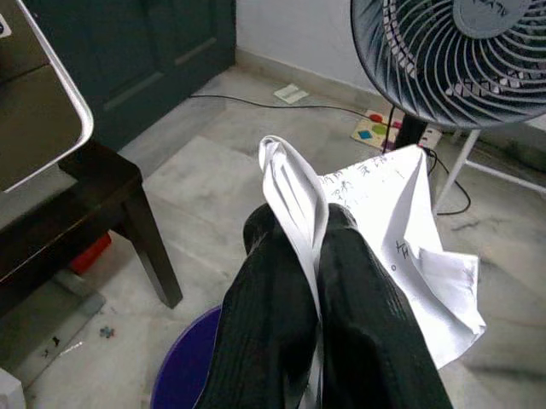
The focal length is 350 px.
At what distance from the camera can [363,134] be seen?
3.905 ft

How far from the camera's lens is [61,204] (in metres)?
0.443

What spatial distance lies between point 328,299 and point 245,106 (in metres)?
1.258

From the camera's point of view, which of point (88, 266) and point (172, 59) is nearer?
point (88, 266)

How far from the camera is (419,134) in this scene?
0.554m

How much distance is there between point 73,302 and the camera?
0.779 meters

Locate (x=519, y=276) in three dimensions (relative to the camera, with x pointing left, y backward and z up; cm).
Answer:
(-64.3, -89.5, -19.6)

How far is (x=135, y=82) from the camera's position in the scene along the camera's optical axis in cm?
101.9

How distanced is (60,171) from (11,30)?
0.218 m

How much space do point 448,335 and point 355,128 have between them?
1169mm

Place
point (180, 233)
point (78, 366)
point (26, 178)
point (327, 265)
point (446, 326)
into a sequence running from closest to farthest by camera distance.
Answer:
point (327, 265)
point (446, 326)
point (26, 178)
point (78, 366)
point (180, 233)

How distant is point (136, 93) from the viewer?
3.413 feet

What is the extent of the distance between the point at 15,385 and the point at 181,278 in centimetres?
36.0

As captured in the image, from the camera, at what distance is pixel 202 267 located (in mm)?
862

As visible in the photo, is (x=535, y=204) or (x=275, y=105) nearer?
(x=535, y=204)

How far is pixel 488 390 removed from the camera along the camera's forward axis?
740mm

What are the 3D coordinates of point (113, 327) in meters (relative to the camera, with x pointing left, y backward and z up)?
(0.363, -0.768, -0.284)

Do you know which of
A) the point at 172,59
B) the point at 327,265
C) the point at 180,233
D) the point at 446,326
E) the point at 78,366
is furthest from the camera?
the point at 172,59

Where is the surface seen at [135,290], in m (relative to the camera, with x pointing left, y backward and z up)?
(0.336, -0.821, -0.213)

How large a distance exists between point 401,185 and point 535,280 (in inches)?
39.90

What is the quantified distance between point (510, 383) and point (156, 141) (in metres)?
1.151

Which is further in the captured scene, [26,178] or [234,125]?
[234,125]

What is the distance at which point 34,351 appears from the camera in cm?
71.3
